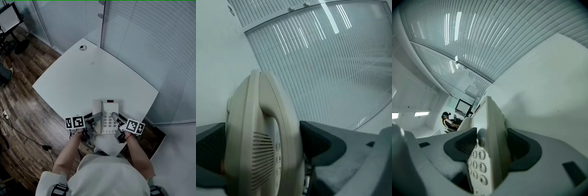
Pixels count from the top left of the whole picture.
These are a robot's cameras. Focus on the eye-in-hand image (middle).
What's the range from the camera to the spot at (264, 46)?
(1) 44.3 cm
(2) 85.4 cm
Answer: 1
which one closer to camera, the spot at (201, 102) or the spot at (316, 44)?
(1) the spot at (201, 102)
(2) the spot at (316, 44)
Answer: 1
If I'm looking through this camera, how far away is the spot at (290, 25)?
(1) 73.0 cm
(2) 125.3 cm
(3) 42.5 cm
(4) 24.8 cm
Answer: 3
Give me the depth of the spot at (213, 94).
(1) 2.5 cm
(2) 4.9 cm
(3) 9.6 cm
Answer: 3
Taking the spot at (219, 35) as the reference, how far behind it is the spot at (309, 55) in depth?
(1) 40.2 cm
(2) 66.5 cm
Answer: 1
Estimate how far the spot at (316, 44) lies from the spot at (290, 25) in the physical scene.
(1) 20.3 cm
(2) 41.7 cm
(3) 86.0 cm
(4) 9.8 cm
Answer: 1
